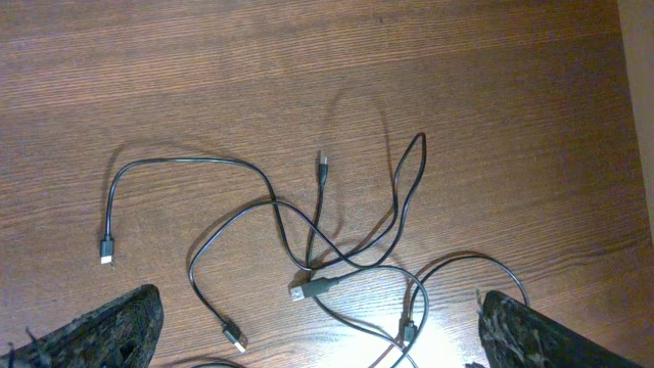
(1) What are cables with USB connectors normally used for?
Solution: They are used to charge devices or transfer data between them.
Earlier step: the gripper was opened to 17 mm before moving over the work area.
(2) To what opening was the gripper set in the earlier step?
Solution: 17 mm
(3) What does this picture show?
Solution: Several black cables lie loosely tangled on a brown wood-grain surface, with dark textured gripper fingers at the lower corners.
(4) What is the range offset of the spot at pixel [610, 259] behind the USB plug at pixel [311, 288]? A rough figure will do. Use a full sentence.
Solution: In this image, the spot at pixel [610, 259] is behind the USB plug at pixel [311, 288] by roughly 0.08 m.
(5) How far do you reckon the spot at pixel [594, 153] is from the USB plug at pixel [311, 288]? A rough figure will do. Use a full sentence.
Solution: Between the spot at pixel [594, 153] and the USB plug at pixel [311, 288], the distance is 0.38 m.
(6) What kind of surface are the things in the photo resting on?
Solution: A brown wood-grain surface
